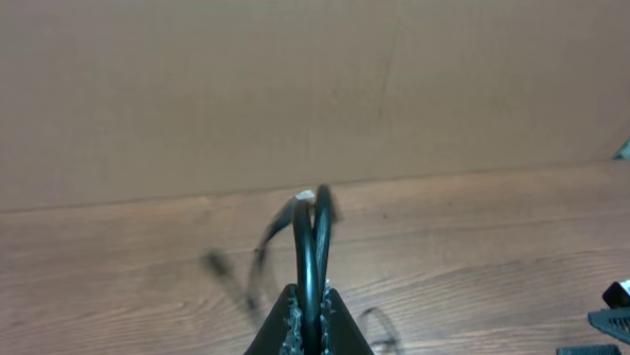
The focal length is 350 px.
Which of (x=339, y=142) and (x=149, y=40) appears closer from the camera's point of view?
(x=149, y=40)

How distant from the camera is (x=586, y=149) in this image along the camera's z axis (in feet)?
2.867

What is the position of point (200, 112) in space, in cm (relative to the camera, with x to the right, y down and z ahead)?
(-21.2, -11.9, 64.0)

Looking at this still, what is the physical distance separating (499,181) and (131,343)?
835 mm

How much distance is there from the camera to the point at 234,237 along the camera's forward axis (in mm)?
690

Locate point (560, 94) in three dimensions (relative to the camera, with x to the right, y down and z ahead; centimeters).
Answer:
(53.4, -17.9, 74.0)

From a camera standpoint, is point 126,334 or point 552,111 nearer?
point 126,334

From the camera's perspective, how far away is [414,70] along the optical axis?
2.124 ft

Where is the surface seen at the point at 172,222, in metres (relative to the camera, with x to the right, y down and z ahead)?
(-0.297, 0.093, 0.715)

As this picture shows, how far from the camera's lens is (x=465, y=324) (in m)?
0.572

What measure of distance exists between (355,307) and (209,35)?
51.1 centimetres

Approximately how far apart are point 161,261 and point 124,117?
10.77 inches

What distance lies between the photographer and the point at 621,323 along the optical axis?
34.4cm

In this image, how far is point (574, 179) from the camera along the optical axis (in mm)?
846

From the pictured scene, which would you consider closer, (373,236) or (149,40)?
(149,40)

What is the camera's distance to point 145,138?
66.0 cm

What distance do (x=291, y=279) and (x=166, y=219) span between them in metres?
0.298

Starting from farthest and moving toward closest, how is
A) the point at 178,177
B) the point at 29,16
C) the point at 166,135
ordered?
the point at 178,177 > the point at 166,135 > the point at 29,16

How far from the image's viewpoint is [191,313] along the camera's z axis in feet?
1.882

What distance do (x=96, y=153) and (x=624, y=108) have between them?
116.2 centimetres

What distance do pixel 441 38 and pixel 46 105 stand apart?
69.8 centimetres

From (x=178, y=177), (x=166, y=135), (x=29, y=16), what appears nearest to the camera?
(x=29, y=16)

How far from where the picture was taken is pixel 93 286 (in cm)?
60.2
